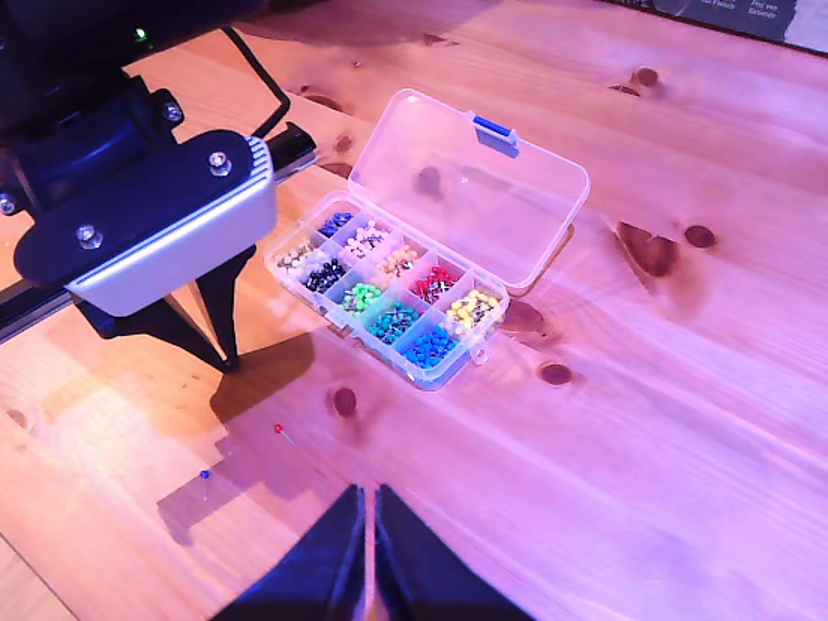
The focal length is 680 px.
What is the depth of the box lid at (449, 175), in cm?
38.5
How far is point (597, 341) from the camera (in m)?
0.33
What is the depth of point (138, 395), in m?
0.36
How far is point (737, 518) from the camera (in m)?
0.27
